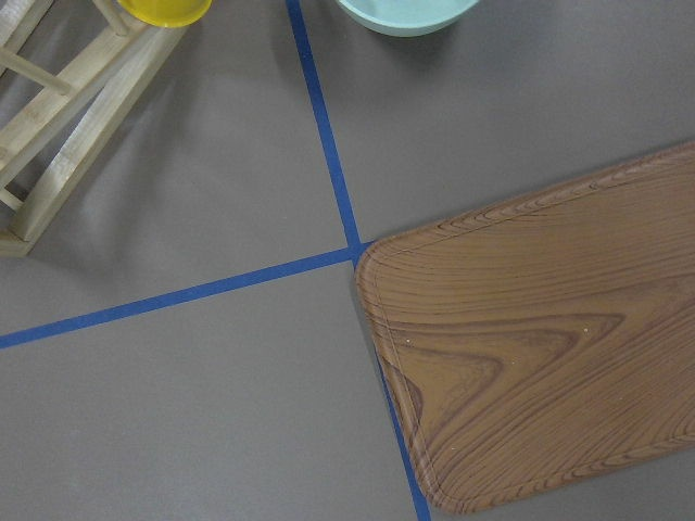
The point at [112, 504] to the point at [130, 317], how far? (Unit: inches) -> 5.9 inches
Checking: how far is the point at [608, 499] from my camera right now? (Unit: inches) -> 15.1 inches
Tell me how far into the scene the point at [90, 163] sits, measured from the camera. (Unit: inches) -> 15.7 inches
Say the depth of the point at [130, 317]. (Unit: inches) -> 15.8 inches
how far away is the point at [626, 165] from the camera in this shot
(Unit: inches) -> 14.9 inches
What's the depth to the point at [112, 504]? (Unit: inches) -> 15.8 inches
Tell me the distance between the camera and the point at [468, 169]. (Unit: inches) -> 15.3 inches
